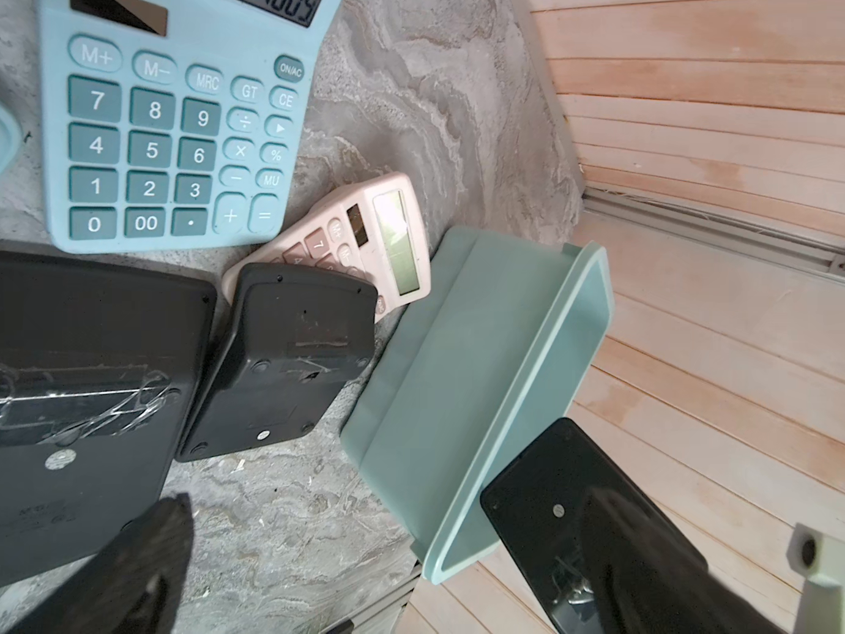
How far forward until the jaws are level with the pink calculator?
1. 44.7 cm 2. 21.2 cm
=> 2
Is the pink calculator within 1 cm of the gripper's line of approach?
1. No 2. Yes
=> 1
